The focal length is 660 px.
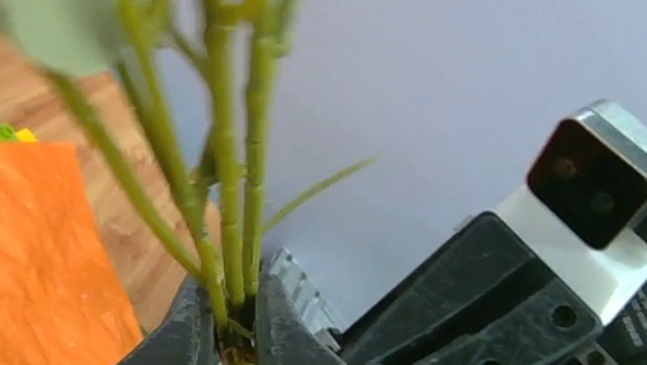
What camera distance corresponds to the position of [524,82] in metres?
0.669

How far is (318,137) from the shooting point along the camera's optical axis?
2.429 feet

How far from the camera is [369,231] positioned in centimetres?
77.5

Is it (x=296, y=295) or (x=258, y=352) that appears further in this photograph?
(x=296, y=295)

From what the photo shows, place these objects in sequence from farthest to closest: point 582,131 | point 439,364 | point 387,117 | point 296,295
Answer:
point 296,295, point 387,117, point 582,131, point 439,364

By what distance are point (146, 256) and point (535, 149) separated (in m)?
0.401

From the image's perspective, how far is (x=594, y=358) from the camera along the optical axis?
25.0cm

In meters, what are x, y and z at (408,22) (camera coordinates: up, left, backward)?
(0.158, -0.081, -0.669)

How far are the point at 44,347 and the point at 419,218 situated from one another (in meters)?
0.444

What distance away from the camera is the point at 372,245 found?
782 mm

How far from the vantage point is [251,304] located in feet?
0.403

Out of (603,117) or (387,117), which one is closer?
(603,117)

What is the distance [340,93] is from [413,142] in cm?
9.3

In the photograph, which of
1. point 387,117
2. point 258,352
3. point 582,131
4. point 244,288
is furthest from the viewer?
point 387,117

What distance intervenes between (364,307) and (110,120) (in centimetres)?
38.3

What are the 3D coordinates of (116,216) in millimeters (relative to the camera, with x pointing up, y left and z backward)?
(-32, 192, -592)

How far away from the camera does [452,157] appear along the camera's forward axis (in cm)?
71.7

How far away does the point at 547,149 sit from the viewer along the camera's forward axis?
0.862 feet

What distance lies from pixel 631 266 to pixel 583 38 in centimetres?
43.2

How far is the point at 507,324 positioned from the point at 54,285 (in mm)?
341

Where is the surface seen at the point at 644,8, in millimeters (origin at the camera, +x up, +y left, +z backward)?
(152, -279, -619)

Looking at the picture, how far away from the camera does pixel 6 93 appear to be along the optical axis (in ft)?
1.809

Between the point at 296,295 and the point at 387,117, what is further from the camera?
the point at 296,295
